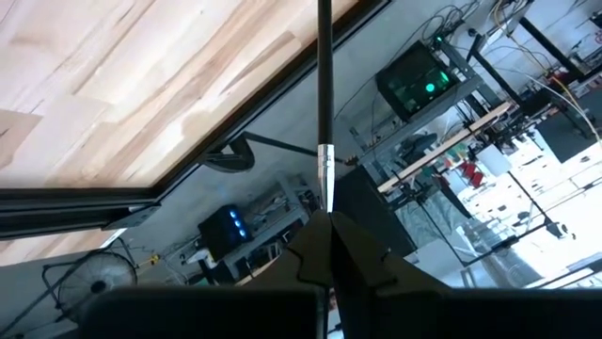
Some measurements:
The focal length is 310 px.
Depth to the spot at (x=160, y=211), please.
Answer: 257cm.
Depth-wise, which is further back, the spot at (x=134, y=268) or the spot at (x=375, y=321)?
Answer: The spot at (x=134, y=268).
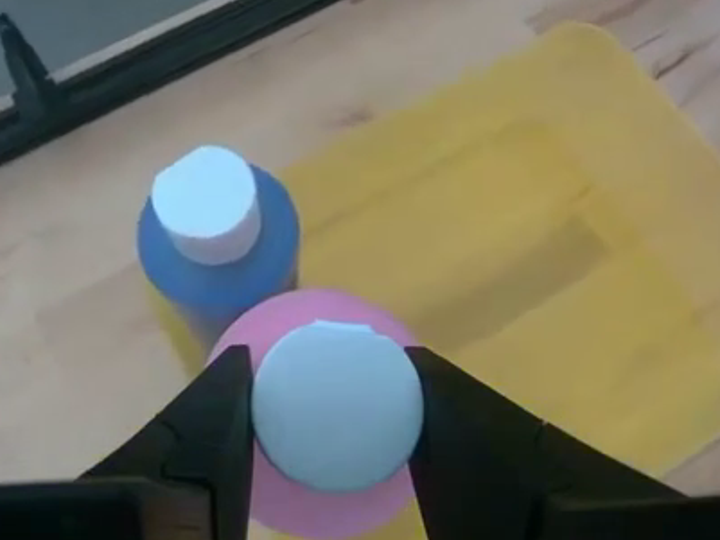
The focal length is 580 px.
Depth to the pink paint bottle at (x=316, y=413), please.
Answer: 9cm.
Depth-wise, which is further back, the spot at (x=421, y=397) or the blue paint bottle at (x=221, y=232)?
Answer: The blue paint bottle at (x=221, y=232).
